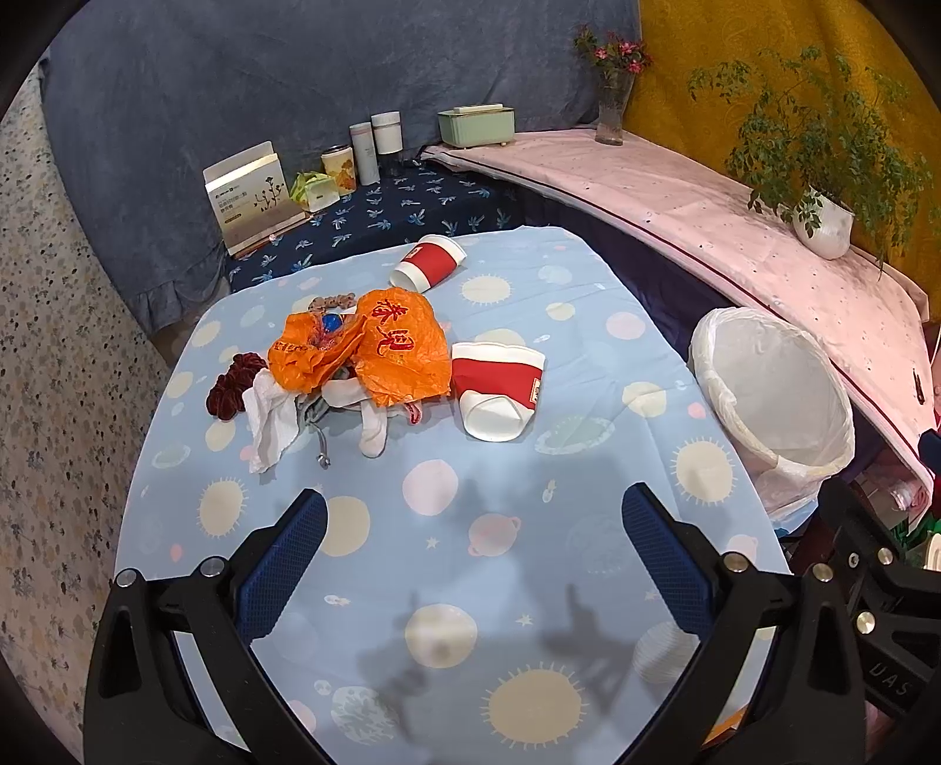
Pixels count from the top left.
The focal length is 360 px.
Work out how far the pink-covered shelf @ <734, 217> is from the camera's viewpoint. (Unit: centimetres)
approx. 55.7 cm

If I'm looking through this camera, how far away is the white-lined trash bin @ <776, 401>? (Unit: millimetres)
approx. 405 mm

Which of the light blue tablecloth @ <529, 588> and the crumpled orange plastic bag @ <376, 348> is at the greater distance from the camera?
the crumpled orange plastic bag

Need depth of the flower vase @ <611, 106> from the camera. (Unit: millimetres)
approx. 861 mm

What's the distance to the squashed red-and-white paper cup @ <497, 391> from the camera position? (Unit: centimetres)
approx. 29.7 cm

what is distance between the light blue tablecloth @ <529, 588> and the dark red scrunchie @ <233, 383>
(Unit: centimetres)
approx. 37.6 cm

